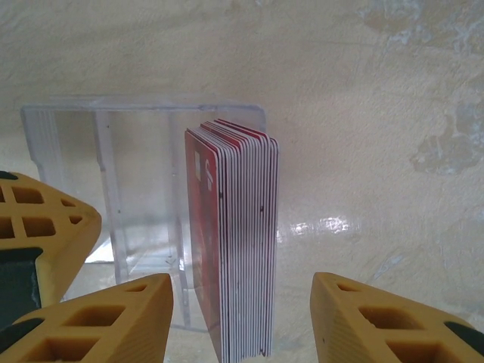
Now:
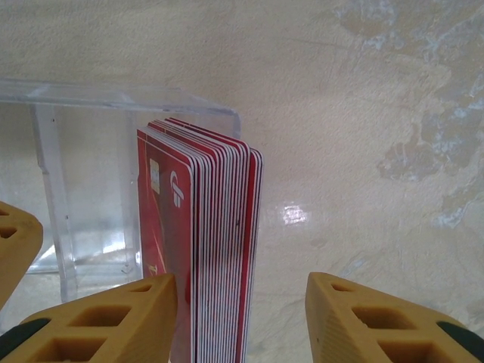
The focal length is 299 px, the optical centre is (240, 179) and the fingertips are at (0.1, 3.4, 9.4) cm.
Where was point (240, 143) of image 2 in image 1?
[261, 134]
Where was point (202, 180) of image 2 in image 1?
[228, 167]
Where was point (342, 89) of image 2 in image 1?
[369, 85]
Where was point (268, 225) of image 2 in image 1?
[301, 220]
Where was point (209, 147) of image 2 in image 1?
[235, 139]
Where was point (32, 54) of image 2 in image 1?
[91, 72]
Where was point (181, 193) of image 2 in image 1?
[214, 179]
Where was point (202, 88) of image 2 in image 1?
[234, 92]
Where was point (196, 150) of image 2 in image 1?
[225, 142]
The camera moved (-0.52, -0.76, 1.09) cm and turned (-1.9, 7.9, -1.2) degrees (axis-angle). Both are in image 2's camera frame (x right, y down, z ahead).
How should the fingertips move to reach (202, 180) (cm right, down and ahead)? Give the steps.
Same point in image 1: (228, 167)
Lens distortion: small
Without the rotation = (228, 167) rotated by (1.9, -7.9, 1.2) degrees = (187, 156)
Parallax in y = 156 − 180 = -24 px
Pixels from centre = 156 − 179 = -23 px
Depth = (focal length × move down − pixels from centre × move ahead) ÷ parallax = (299 × (-0.76) − (-23) × 1.09) ÷ (-24) = (-227.24 − (-25.07)) ÷ (-24) = -202.17 ÷ (-24) = 8.4 cm
Right of the camera = (x − centre x) × depth ÷ focal length = (202 − 240) × 8.4 ÷ 299 = -1.1 cm
Down from the camera = (y − centre y) × depth ÷ focal length = (180 − 179) × 8.4 ÷ 299 = 0.0 cm
Offset = (right, down, depth) − fingertips = (-1.1, 0.0, 8.4) − (0.1, 3.4, 9.4) = (-1.2, -3.4, -1.0) cm
Would closing now pinch that exact spot? no
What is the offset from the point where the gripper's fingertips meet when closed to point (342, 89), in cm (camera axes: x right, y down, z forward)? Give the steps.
Same point in image 1: (369, 85)
Lens distortion: small
Without the rotation = (369, 85) rotated by (1.9, -7.9, 1.2) degrees = (326, 81)
Parallax in x = 326 − 342 = -16 px
Pixels from centre = 326 − 240 = 86 px
Depth = (focal length × move right − pixels from centre × move ahead) ÷ parallax = (299 × (-0.52) − 86 × 1.09) ÷ (-16) = (-155.48 − 93.74) ÷ (-16) = -249.22 ÷ (-16) = 15.6 cm
Right of the camera = (x − centre x) × depth ÷ focal length = (342 − 240) × 15.6 ÷ 299 = 5.3 cm
Down from the camera = (y − centre y) × depth ÷ focal length = (89 − 179) × 15.6 ÷ 299 = -4.7 cm
Offset = (right, down, depth) − fingertips = (5.3, -4.7, 15.6) − (0.1, 3.4, 9.4) = (5.2, -8.1, 6.2) cm
Would closing now pinch that exact spot? no
